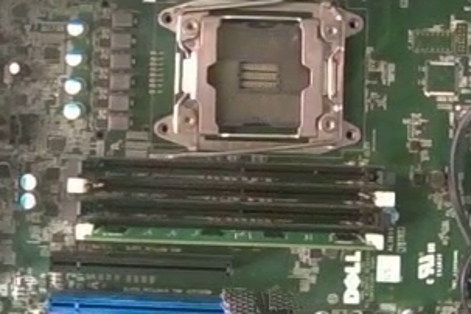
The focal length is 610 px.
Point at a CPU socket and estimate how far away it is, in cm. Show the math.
Pixel: (258, 70)
Opposite edges: (176, 73), (342, 73)
Apparent size = 342 - 176 = 166 px
Actual size ≈ 8.3 cm
Depth = focal length · actual size / apparent size = 610 · 8.3 / 166 = 30.5 cm
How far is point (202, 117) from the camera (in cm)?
30.0
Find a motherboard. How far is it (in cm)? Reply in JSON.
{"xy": [224, 86], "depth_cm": 30.6}
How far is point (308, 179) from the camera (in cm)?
30.4
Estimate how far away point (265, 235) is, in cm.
29.8
